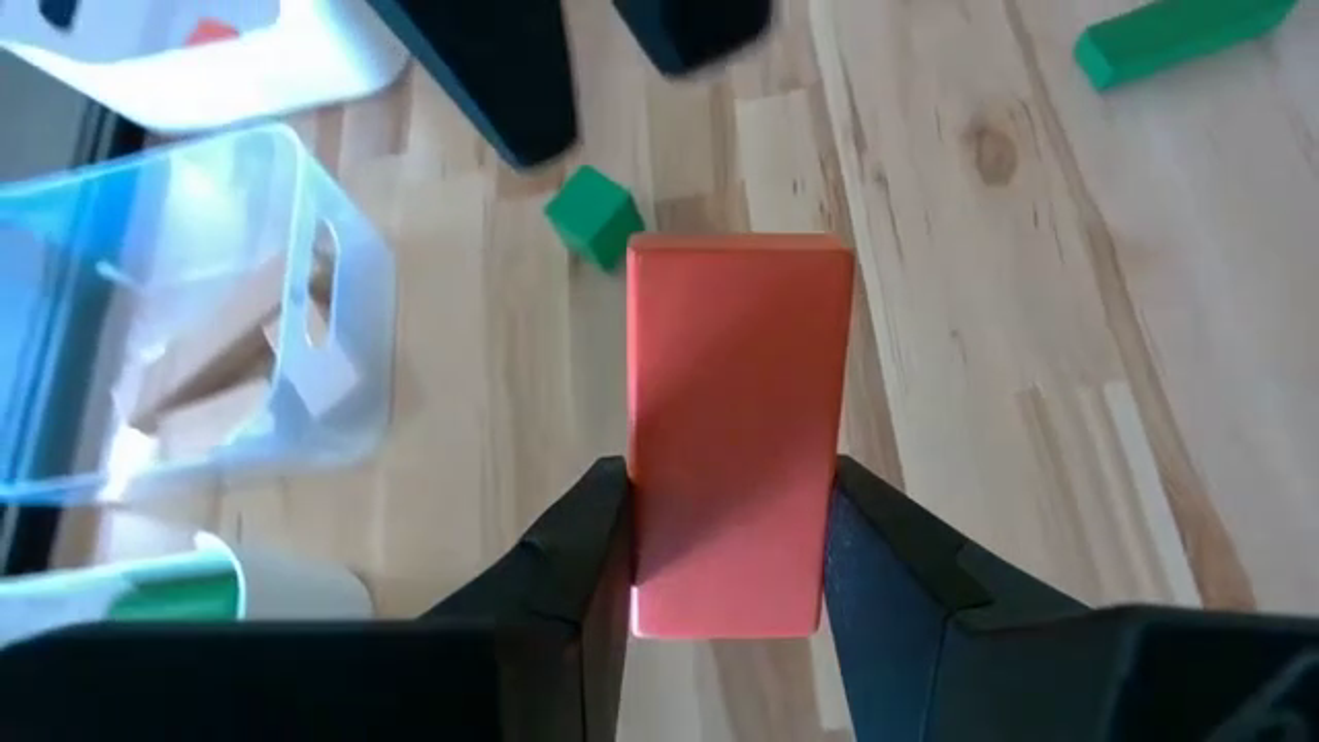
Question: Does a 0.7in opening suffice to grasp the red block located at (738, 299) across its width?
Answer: No.

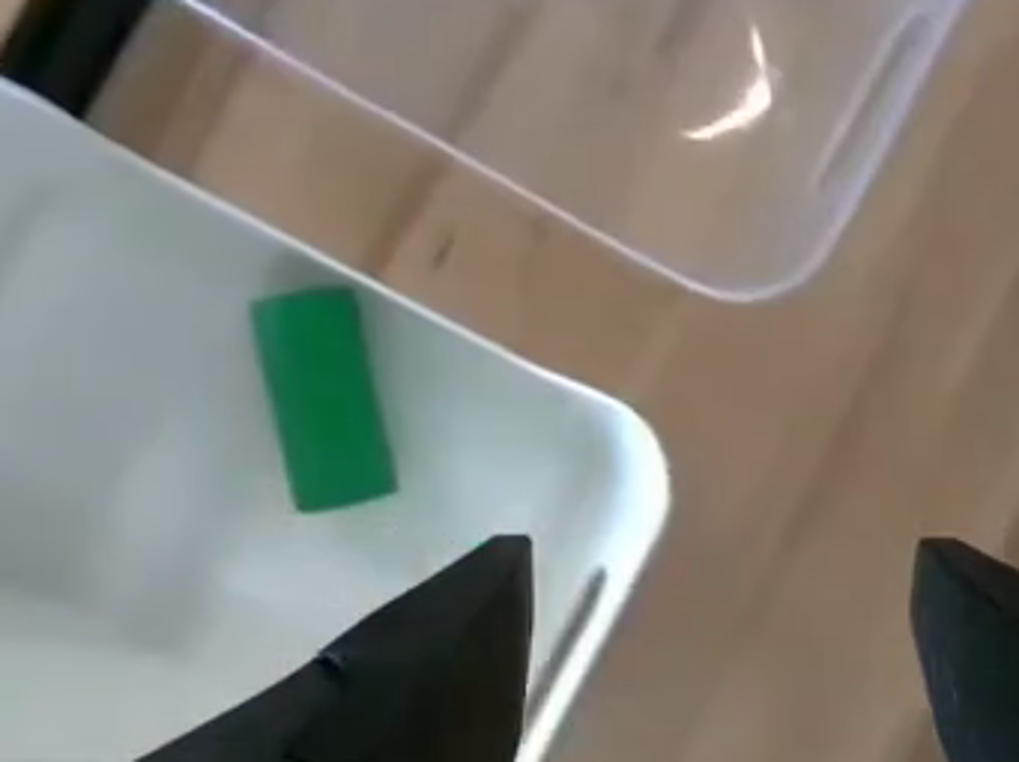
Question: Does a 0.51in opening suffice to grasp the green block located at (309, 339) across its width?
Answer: No.

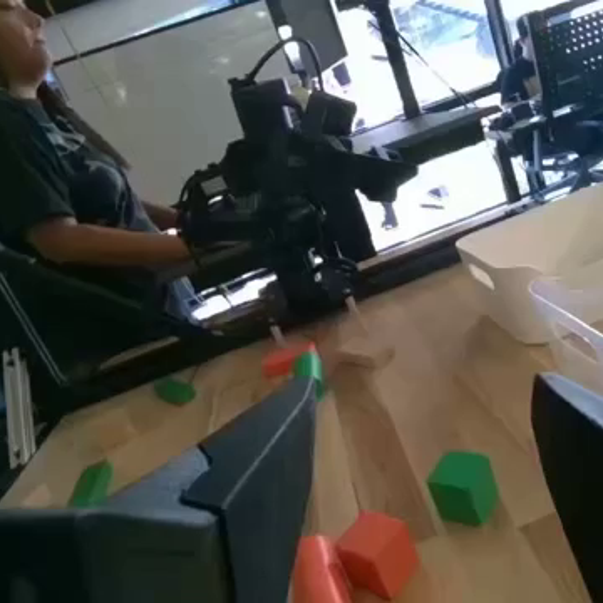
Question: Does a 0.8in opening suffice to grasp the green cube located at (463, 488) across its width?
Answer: No.

